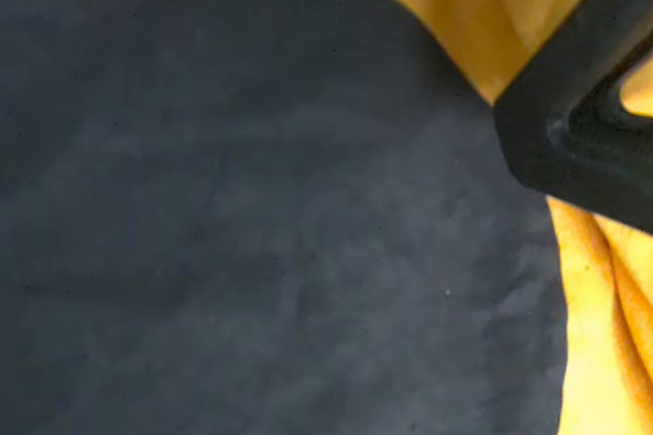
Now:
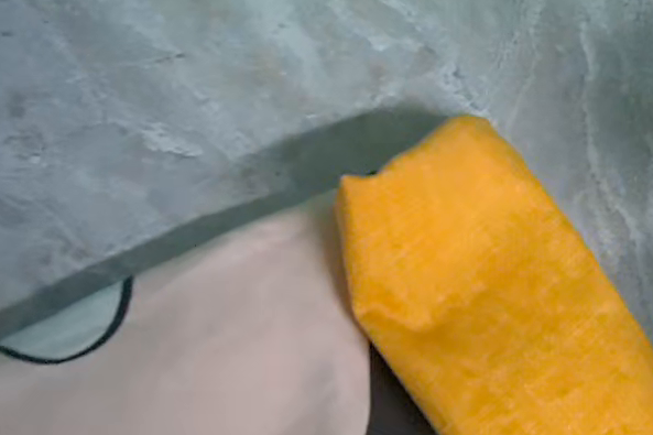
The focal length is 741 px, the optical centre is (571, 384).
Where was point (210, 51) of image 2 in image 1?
out of view
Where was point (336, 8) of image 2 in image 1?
out of view
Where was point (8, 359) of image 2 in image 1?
out of view
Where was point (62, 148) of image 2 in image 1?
out of view
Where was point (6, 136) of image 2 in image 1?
out of view
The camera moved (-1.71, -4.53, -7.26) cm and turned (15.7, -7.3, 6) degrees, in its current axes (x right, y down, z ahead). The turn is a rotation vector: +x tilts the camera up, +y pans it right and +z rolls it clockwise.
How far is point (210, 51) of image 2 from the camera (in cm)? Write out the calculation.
In image 1: out of view, so can't triangulate
Depth by eye ≈ 22.6 cm
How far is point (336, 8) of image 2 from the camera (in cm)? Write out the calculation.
In image 1: out of view, so can't triangulate
Depth by eye ≈ 25.3 cm
